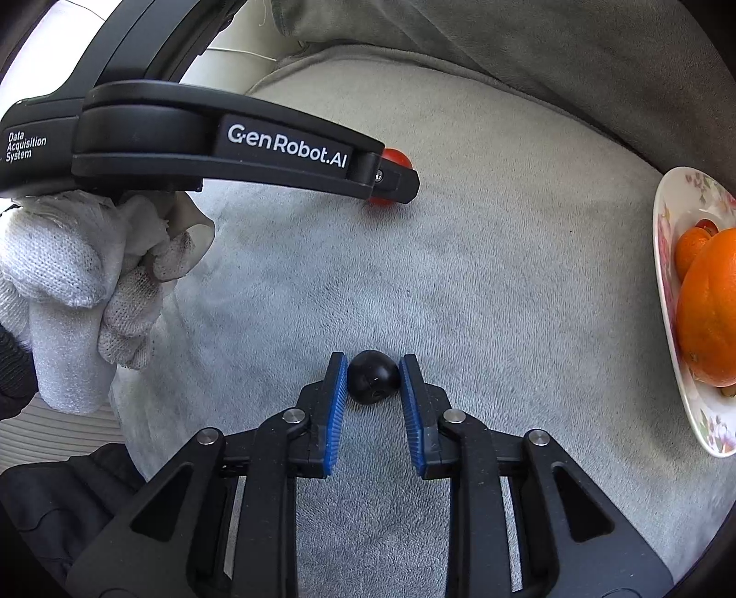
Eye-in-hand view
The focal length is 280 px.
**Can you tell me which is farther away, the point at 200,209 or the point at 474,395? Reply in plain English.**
Comparing the point at 474,395 and the point at 200,209, the more distant object is the point at 200,209.

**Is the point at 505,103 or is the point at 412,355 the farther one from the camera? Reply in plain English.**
From the camera's viewpoint, the farther of the point at 505,103 and the point at 412,355 is the point at 505,103.

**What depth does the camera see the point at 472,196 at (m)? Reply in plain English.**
In camera coordinates, the point at 472,196 has a depth of 0.145 metres.

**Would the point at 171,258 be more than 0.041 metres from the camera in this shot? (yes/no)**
yes

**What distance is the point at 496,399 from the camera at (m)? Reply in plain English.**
The camera sees the point at 496,399 at a depth of 0.109 metres.

